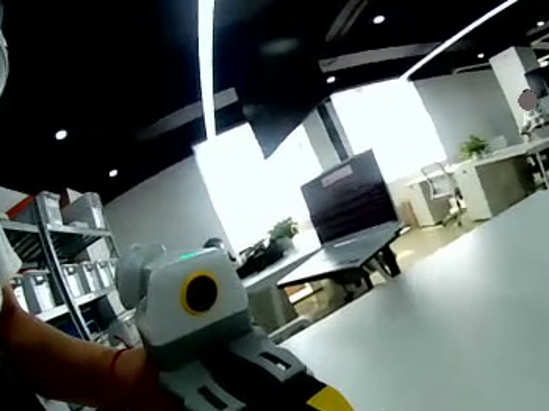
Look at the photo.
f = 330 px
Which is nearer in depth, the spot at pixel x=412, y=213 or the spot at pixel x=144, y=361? The spot at pixel x=144, y=361.
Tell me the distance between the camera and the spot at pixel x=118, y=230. Roughly 4.41 m.
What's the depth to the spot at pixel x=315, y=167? Roughly 4.68 m.
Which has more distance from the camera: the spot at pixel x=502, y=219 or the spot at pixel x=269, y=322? The spot at pixel x=269, y=322.
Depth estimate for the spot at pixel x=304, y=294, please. Roughly 3.93 m.
